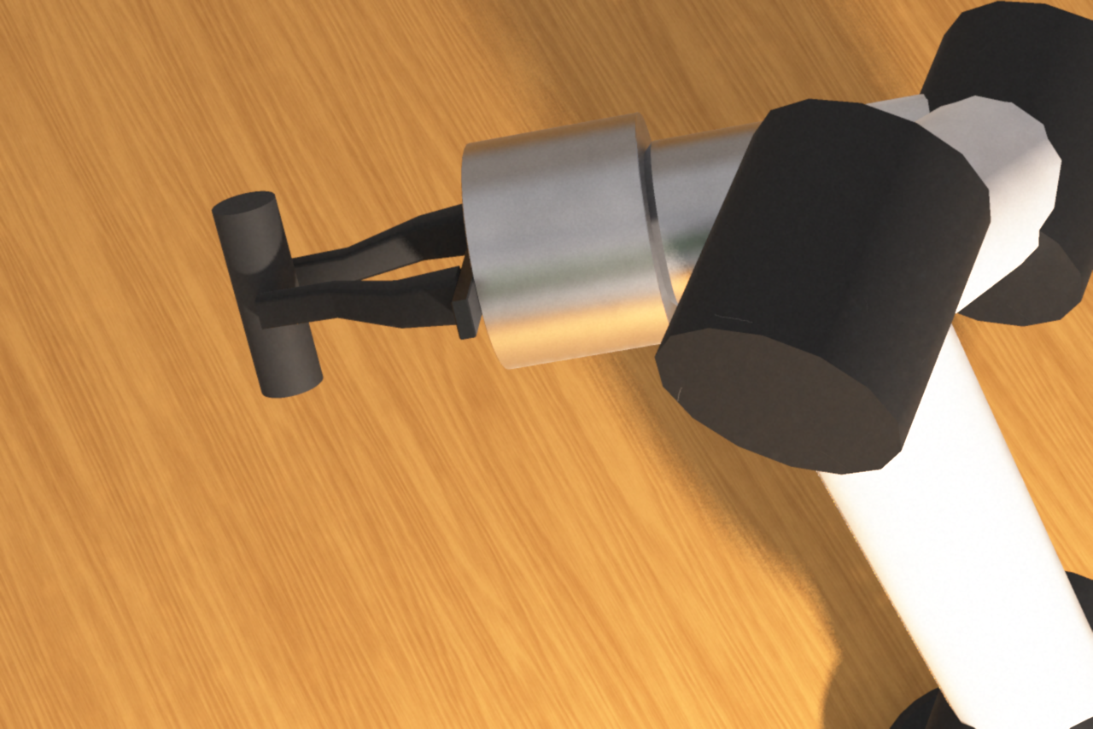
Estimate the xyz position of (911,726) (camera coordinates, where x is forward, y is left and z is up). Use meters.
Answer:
(1.099, -0.154, -0.153)

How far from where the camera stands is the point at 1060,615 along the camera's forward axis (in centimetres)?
91.3

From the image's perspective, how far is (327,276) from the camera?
959mm

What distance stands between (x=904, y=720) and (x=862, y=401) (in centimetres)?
38.8

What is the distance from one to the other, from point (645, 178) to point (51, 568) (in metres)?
0.393

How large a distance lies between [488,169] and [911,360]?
0.693ft

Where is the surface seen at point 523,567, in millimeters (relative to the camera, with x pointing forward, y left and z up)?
(1166, 11, -91)

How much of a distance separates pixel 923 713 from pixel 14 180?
0.500m

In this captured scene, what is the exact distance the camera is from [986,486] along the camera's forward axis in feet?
2.752

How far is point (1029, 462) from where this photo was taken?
1.193 m

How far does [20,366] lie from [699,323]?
541 millimetres

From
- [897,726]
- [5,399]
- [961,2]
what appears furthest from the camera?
[961,2]

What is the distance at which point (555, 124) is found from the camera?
49.97 inches

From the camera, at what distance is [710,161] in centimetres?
90.1

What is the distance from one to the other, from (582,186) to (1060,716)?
10.33 inches

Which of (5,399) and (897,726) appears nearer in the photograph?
(897,726)

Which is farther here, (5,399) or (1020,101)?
(5,399)

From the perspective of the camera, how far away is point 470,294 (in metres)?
0.887

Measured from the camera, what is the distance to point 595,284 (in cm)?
89.5

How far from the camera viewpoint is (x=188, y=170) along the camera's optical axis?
125.4cm

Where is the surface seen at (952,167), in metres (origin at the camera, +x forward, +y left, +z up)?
(0.768, -0.120, 0.058)

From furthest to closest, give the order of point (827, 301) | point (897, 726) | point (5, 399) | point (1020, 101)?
point (5, 399), point (897, 726), point (1020, 101), point (827, 301)

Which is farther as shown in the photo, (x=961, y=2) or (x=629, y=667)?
(x=961, y=2)
